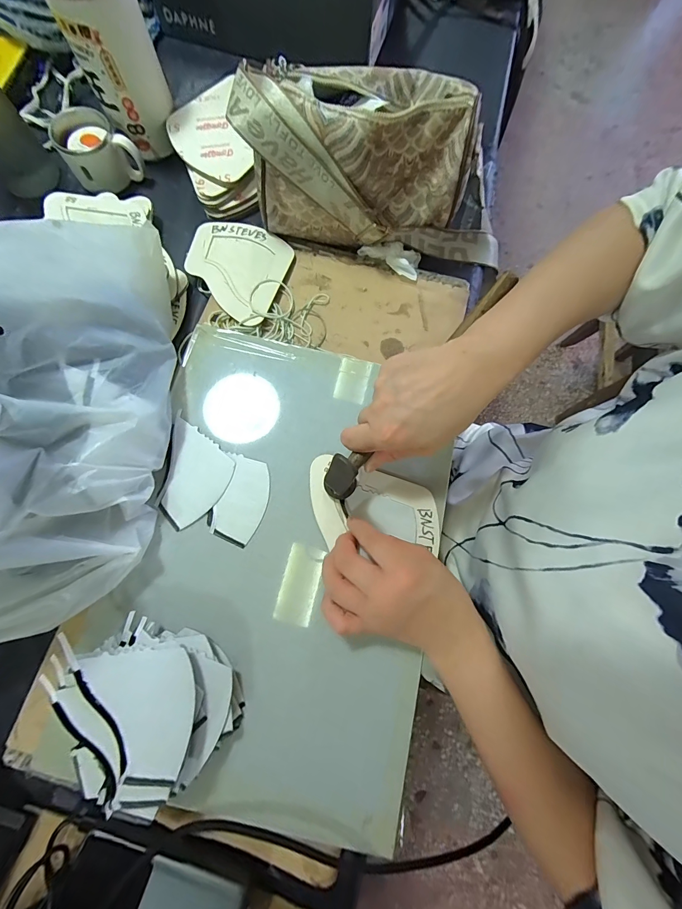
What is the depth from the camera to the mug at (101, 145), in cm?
41.2
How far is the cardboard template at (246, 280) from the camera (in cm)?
39.2
